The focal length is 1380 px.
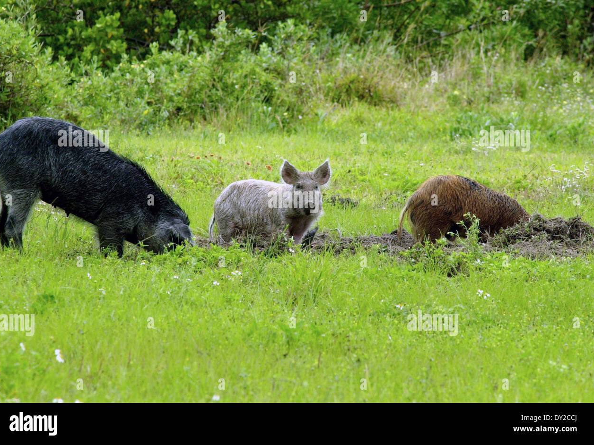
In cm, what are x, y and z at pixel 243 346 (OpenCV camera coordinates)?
(-35, 82, 906)

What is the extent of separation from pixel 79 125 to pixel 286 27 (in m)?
7.33

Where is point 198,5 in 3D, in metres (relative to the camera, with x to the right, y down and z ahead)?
(-2.39, -5.29, 33.59)

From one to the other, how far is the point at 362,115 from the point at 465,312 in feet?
53.4

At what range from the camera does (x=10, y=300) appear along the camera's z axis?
9.74 metres

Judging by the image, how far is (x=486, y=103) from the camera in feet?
94.2

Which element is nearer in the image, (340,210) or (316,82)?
(340,210)

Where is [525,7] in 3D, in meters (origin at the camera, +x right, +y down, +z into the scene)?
(6.28, -5.92, 37.86)

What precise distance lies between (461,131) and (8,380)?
18.2m

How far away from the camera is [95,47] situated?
3128 cm

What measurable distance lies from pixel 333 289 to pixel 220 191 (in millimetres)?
7159

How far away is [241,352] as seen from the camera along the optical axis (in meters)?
8.89

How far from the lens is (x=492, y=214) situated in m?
14.7

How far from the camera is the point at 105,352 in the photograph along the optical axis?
8.56 m

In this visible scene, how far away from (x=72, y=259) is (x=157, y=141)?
9.70m

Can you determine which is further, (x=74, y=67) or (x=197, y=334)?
(x=74, y=67)

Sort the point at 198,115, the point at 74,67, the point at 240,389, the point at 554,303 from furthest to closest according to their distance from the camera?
the point at 74,67, the point at 198,115, the point at 554,303, the point at 240,389

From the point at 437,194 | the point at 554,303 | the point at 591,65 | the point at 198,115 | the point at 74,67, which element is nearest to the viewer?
the point at 554,303

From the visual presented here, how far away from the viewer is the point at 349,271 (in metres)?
12.5

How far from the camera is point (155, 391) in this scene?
305 inches

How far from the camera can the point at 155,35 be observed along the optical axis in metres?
34.2

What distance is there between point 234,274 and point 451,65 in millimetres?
21429
